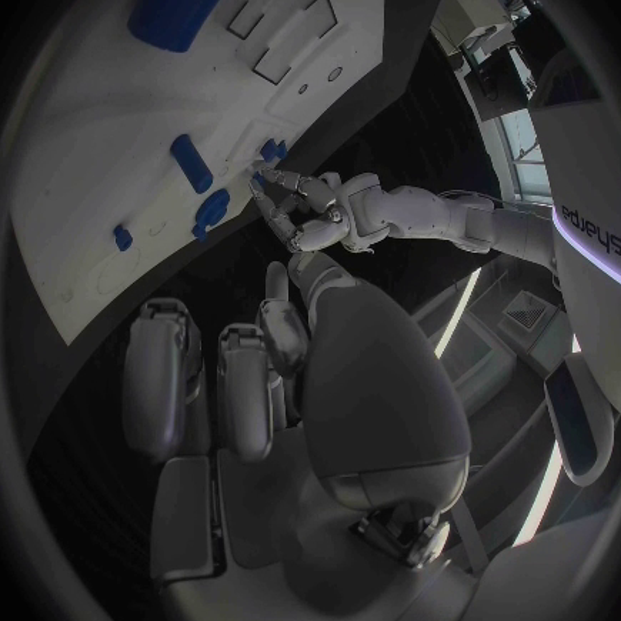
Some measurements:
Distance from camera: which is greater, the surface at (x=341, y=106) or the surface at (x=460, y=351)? surface at (x=460, y=351)
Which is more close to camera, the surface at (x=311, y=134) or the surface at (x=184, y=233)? surface at (x=184, y=233)
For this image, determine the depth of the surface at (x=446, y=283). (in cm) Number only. 130.9
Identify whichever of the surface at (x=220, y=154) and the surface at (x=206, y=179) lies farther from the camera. surface at (x=220, y=154)
